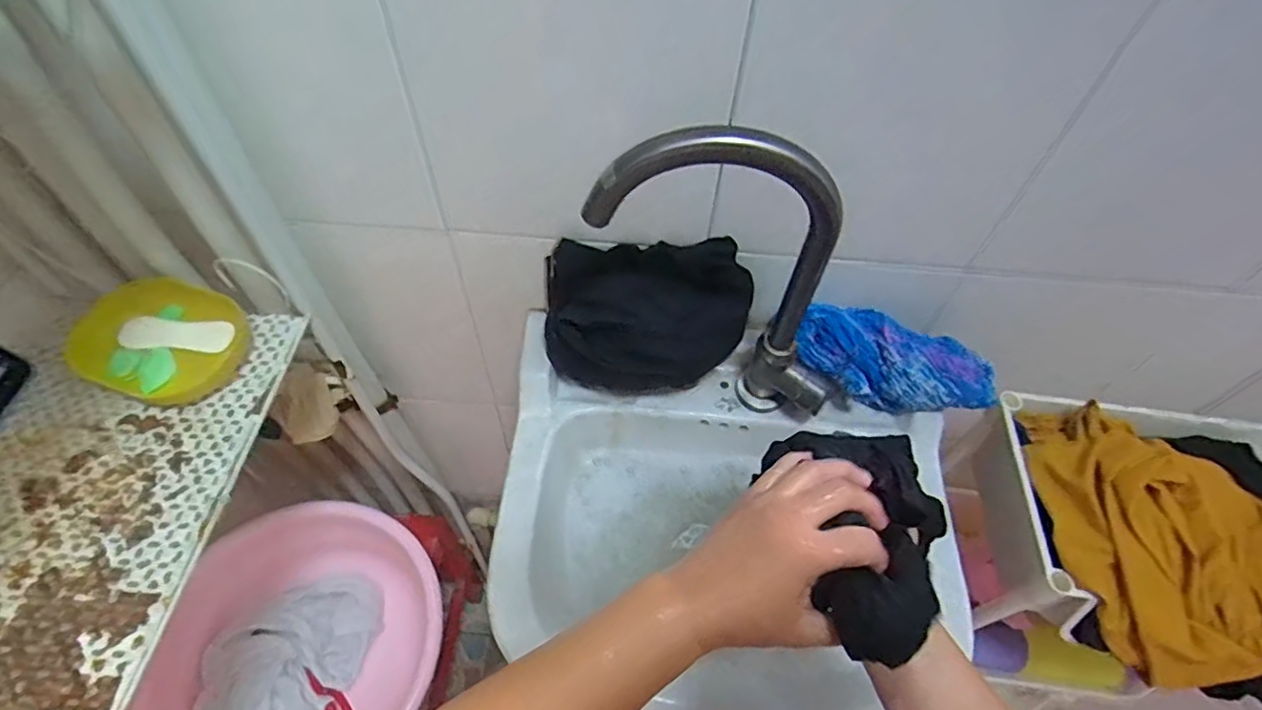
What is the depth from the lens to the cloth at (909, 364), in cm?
63.6
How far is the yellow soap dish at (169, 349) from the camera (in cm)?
53.7
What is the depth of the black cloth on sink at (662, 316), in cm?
63.8
